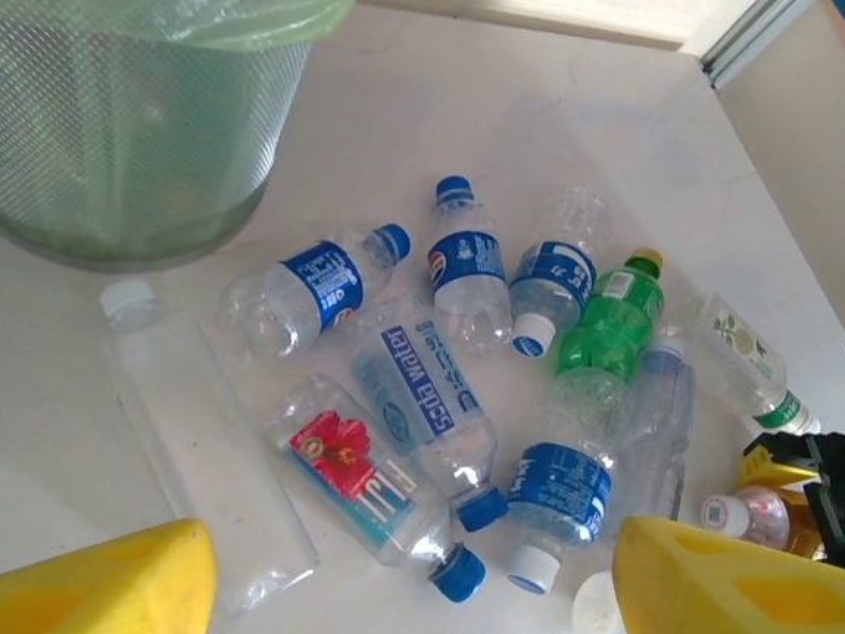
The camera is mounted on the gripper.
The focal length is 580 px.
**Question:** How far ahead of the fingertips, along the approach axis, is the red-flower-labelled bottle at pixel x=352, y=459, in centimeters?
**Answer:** Around 20.6 cm forward.

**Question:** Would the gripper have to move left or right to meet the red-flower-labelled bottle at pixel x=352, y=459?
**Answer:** Left, as far as I can tell.

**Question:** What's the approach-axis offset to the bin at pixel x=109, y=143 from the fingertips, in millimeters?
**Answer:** Estimated 224 mm.

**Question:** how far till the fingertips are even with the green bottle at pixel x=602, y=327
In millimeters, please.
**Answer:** 346 mm ahead.

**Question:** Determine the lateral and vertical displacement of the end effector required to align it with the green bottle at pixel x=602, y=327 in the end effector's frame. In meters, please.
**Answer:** Move 0.153 m to the right and 0.122 m down.

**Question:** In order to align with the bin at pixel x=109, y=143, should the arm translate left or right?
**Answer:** Left, that's it.

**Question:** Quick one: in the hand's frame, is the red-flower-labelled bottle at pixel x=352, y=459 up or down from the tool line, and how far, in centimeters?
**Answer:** Move 14.3 cm down.

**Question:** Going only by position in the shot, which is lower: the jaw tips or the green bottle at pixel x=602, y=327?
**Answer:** In the shot, the jaw tips appear lower than the green bottle at pixel x=602, y=327.

